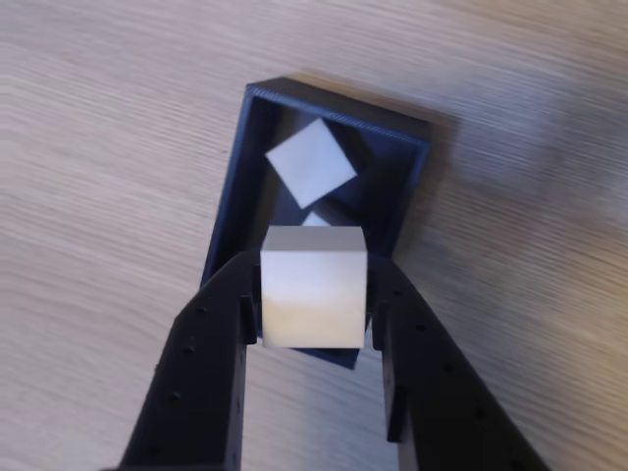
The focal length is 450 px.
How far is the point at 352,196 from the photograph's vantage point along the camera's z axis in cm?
15.7

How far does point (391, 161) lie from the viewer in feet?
0.495

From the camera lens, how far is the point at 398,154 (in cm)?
14.9

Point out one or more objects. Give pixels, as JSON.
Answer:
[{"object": "box", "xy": [231, 225]}, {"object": "held block", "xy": [312, 294]}]

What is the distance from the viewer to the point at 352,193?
0.156 meters

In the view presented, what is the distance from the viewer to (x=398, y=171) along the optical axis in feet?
0.496

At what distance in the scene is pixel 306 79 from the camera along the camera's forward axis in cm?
15.3
